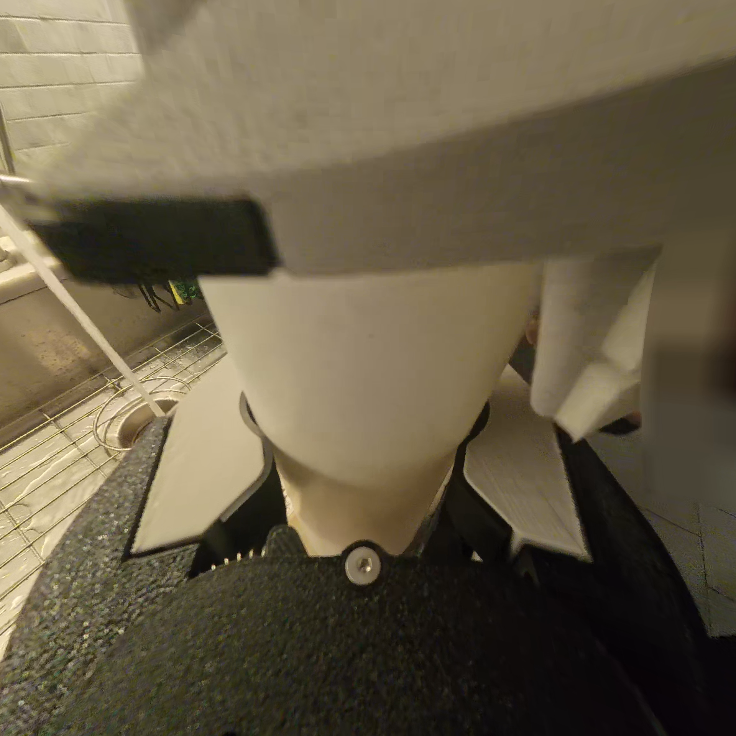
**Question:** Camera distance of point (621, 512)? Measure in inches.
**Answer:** 2.5 in

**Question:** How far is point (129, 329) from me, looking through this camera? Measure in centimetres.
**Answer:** 47.0 cm

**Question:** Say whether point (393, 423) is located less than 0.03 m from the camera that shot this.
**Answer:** nope

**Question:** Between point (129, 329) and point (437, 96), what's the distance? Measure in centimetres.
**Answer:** 58.5 cm

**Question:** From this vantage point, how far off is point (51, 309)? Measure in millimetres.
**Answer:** 382 mm

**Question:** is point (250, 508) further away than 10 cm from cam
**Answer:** nope

